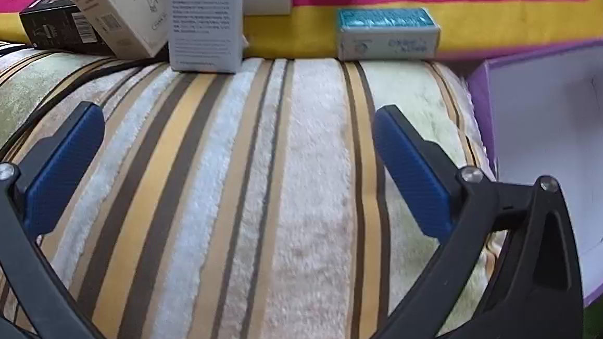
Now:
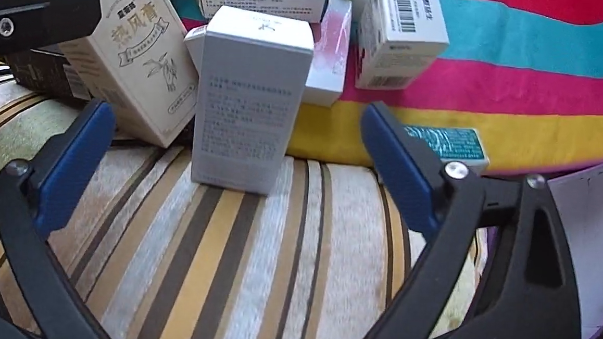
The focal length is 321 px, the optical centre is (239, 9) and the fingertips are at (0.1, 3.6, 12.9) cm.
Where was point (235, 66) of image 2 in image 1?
out of view
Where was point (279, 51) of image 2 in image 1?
out of view
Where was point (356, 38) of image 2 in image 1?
out of view
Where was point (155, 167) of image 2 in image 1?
[143, 70]
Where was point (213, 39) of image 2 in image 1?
out of view
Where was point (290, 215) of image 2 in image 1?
[255, 82]
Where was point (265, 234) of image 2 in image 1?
[231, 95]
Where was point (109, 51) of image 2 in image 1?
out of view
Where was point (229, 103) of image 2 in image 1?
out of view
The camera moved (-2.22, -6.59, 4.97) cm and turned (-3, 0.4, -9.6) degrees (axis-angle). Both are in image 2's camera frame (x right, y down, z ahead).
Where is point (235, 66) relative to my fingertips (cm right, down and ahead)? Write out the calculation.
Match in image 1: out of view, so can't triangulate
Depth by eye ≈ 11.8 cm
Right of the camera = (x - centre x) * depth / focal length = (235 - 239) * 11.8 / 321 = -0.1 cm
Down from the camera = (y - centre y) * depth / focal length = (66 - 9) * 11.8 / 321 = 2.1 cm
From the fingertips = (right, down, depth) - fingertips = (-0.1, 2.1, 11.8) - (0.1, 3.6, 12.9) = (-0.2, -1.5, -1.1) cm
Between the fingers? maybe
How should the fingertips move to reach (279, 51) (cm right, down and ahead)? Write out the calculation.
Match in image 1: out of view, so can't triangulate
Depth by eye ≈ 11.4 cm
Right of the camera = (x - centre x) * depth / focal length = (279 - 239) * 11.4 / 321 = 1.4 cm
Down from the camera = (y - centre y) * depth / focal length = (51 - 9) * 11.4 / 321 = 1.5 cm
From the fingertips = (right, down, depth) - fingertips = (1.4, 1.5, 11.4) - (0.1, 3.6, 12.9) = (1.3, -2.1, -1.5) cm
Between the fingers? no
